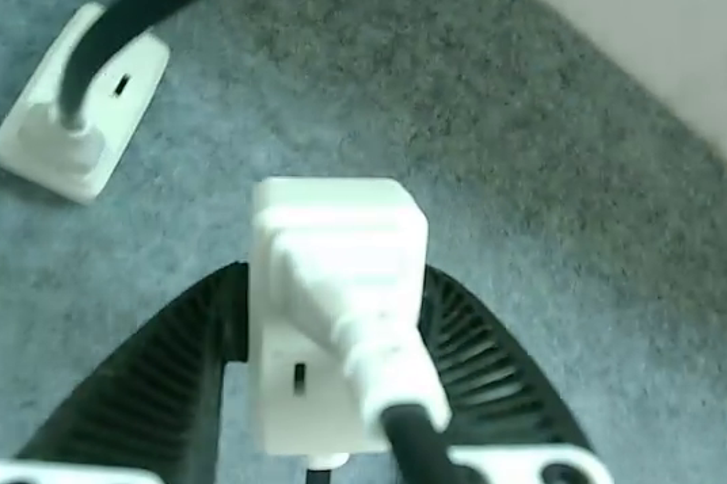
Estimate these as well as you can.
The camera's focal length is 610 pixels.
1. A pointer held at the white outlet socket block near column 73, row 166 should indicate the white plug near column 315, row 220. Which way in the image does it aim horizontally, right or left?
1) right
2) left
1) right
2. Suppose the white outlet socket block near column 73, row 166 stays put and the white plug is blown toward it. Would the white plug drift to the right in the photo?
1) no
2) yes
1) no
